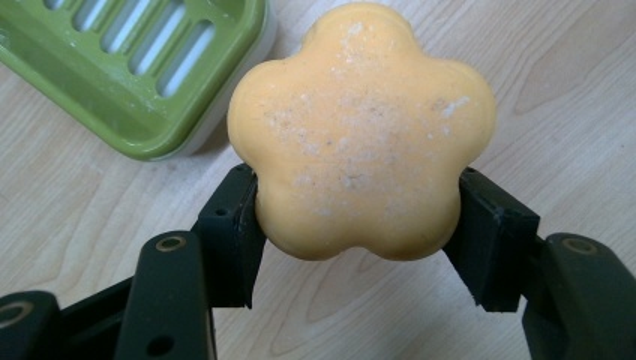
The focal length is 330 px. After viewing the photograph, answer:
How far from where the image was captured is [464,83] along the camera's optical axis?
2.80 inches

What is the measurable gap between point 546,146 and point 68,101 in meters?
0.22

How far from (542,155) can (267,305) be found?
0.523ft

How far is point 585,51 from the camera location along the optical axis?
0.504 feet

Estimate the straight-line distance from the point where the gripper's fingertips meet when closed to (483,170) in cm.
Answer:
8.8

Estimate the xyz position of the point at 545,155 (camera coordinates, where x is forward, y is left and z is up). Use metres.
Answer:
(0.159, -0.112, 0.012)

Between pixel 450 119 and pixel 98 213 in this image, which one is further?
pixel 98 213

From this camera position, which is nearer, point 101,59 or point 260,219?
point 260,219

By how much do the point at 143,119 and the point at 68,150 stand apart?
58 mm

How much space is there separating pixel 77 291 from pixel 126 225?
0.162ft

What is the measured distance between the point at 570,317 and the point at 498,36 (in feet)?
0.47

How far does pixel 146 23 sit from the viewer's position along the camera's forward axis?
0.16 metres

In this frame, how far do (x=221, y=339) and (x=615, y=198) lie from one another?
215 millimetres

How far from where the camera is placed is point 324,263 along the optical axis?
17.0cm

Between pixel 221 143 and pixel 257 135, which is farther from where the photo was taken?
pixel 221 143

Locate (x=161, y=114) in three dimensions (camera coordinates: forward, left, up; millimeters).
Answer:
(156, 76, 32)

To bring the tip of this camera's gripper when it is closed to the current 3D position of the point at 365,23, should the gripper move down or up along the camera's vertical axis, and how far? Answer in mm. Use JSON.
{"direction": "up", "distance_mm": 37}

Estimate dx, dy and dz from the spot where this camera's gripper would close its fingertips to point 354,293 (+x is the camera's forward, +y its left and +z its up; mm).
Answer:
(59, -9, -57)

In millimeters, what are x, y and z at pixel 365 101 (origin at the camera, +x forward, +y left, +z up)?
(71, -10, 17)

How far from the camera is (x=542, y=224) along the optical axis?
0.16 metres

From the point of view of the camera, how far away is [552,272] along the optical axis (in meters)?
0.06

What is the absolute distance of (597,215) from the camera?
0.525 ft

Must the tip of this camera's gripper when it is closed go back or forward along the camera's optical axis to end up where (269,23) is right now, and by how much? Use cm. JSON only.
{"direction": "forward", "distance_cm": 2.2}

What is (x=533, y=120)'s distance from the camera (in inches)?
6.21

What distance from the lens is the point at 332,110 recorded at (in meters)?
0.07
